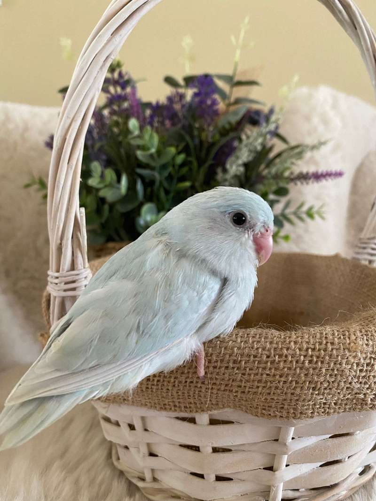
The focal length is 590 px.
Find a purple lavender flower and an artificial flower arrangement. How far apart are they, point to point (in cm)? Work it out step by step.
Purple lavender flower: pixel (316, 176), depth ≈ 52.7 cm
Artificial flower arrangement: pixel (183, 153), depth ≈ 49.8 cm
Offset across the image ≈ 11.9 cm
Depth offset = 52.7 − 49.8 = 2.9 cm
Straight-line distance = √(offset across the image² + depth offset²) = √(11.9² + 2.9²) = 12.2 cm
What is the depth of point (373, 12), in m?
0.665
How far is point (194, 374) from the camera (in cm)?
30.7
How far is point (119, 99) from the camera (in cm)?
46.7
